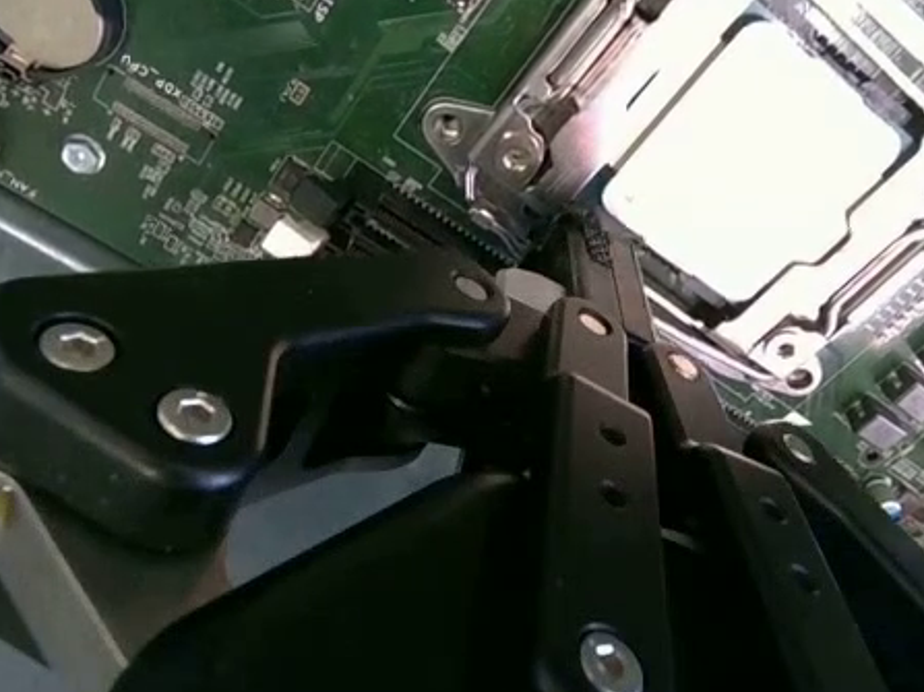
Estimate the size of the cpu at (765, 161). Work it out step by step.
Physical span ≈ 4.4 cm
Edges: (677, 266), (838, 75)
Span in pixels = √((838 − 677)² + (266 − 75)²) = 250 px
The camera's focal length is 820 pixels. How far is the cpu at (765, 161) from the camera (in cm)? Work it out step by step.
Depth = focal length × physical span ÷ span in pixels = 820 × 4.4 ÷ 250 = 14.4 cm
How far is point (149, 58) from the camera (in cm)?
14.6
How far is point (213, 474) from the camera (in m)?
0.071
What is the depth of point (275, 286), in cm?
9.7
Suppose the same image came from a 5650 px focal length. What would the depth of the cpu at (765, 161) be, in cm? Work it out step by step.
Depth = focal length × physical span ÷ span in pixels = 5650 × 4.4 ÷ 250 = 99.4 cm
